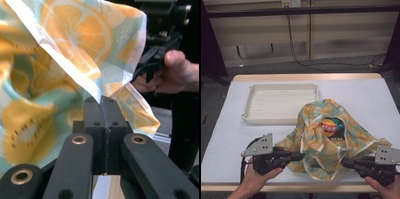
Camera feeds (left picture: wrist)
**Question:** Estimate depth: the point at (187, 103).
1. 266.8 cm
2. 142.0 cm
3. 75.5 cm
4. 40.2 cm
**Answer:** 4. 40.2 cm

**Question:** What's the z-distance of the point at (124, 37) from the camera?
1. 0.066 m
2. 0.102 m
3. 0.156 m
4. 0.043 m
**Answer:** 3. 0.156 m

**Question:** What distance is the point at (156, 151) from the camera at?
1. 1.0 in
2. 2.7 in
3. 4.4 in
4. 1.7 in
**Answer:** 2. 2.7 in

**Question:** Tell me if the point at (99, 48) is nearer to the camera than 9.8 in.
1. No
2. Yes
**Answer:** 2. Yes

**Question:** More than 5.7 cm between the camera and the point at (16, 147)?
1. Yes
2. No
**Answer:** 1. Yes

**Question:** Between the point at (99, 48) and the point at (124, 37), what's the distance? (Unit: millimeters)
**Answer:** 23 mm

